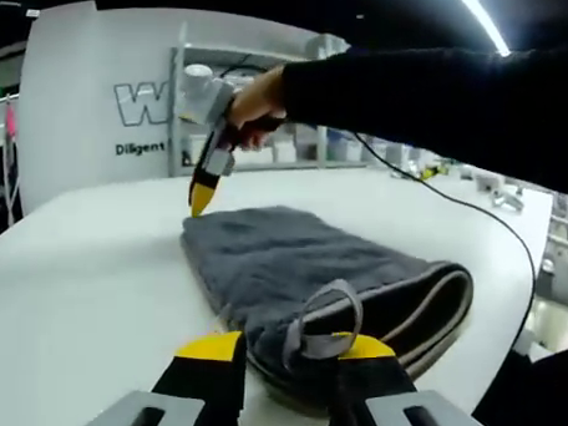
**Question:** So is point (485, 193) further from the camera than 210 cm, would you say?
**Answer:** no

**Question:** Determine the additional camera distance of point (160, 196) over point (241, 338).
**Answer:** 56 cm

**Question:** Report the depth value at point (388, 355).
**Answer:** 9 cm

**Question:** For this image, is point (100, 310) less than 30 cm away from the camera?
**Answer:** yes

